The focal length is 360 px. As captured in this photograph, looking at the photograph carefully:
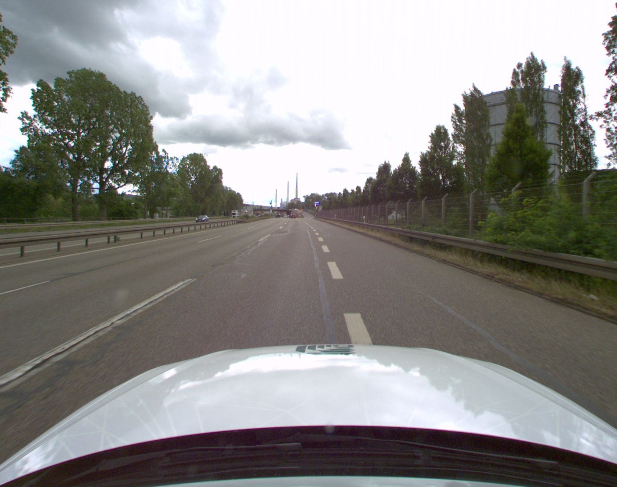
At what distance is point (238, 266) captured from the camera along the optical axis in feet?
34.8

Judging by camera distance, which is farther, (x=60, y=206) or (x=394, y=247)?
(x=60, y=206)

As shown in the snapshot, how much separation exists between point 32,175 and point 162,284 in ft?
159

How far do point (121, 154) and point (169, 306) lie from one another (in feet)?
211

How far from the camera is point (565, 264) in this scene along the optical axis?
6527 millimetres

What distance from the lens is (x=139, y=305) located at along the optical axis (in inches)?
240

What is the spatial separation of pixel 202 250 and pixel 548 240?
41.7 feet

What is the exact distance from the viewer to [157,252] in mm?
15295

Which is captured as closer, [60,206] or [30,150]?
[30,150]

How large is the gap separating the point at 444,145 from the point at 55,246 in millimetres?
22737

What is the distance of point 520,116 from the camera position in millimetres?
13829

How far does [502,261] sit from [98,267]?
1137 cm

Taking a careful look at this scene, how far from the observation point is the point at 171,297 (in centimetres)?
668

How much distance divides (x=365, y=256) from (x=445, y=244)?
2887 mm

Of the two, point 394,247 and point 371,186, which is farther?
point 371,186

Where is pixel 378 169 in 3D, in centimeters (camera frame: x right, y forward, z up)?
(769, 3799, 795)

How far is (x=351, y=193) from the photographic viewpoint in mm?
61812

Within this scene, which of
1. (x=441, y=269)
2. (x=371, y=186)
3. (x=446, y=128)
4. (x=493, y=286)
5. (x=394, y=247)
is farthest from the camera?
(x=371, y=186)

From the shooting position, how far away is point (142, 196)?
78556mm

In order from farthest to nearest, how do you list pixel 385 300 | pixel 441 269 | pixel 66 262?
pixel 66 262 → pixel 441 269 → pixel 385 300

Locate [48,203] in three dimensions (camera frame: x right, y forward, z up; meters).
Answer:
(-33.19, 46.48, 5.20)

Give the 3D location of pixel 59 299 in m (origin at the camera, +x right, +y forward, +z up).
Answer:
(-4.53, 6.79, -0.97)

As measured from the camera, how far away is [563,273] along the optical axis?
699 cm
